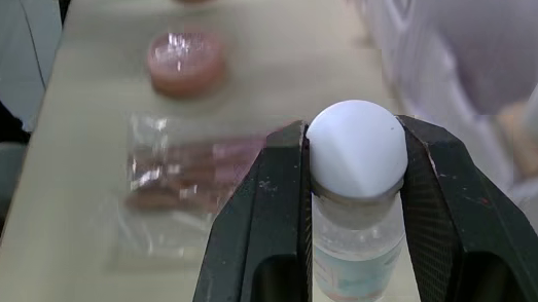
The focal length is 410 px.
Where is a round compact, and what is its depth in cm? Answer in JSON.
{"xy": [184, 60], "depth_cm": 27.0}
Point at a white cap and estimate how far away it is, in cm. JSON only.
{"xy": [358, 149], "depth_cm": 8.3}
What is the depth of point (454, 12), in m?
0.214
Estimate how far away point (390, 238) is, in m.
0.099
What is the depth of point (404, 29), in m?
0.229
